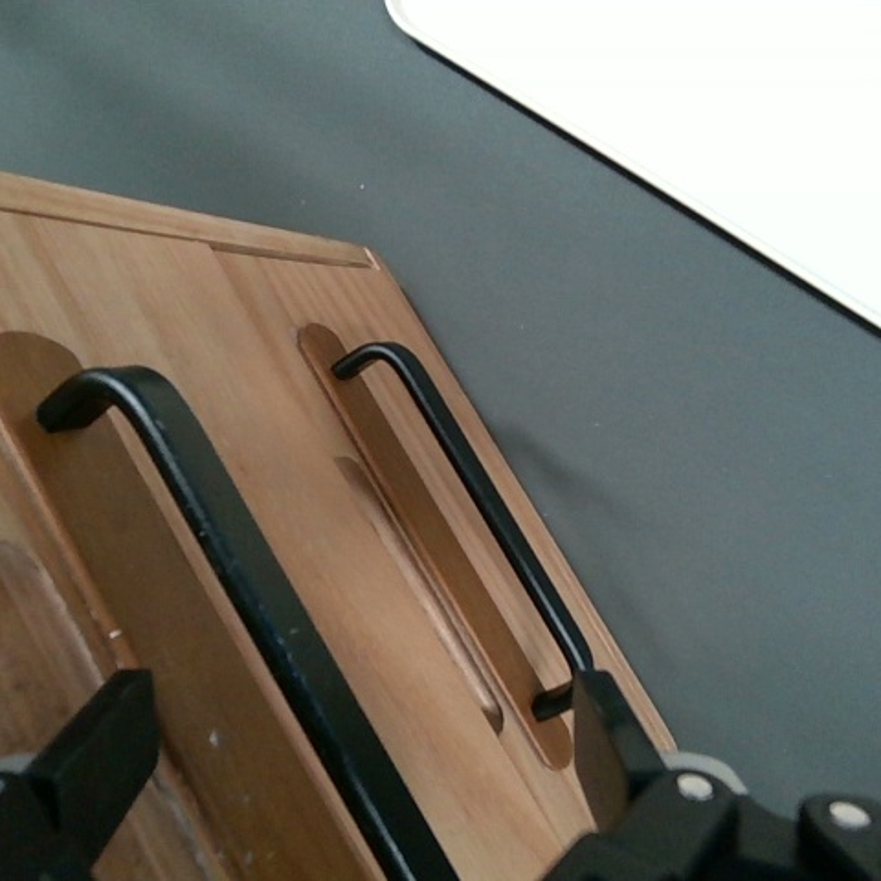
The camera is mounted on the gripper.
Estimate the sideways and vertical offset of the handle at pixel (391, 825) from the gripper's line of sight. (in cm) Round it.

Right by 1 cm, then down by 2 cm.

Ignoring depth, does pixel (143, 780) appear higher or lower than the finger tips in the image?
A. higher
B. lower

B

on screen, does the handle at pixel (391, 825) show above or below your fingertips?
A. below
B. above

A

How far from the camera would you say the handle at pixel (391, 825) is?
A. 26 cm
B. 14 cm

B

